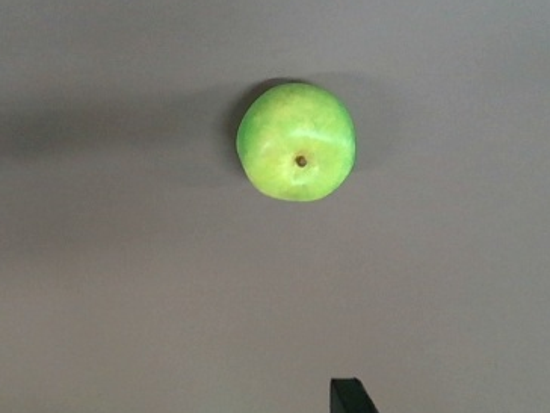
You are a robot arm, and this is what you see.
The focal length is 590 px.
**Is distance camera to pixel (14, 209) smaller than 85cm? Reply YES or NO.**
YES.

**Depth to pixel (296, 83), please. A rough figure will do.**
Approx. 41cm.

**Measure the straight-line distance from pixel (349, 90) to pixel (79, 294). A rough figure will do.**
Approx. 29cm.

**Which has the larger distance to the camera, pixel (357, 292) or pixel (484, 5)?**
Pixel (357, 292).

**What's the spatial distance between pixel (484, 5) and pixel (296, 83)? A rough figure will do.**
Approx. 14cm.

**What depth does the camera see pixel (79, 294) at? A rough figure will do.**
Approx. 51cm.

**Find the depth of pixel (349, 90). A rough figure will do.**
Approx. 44cm.

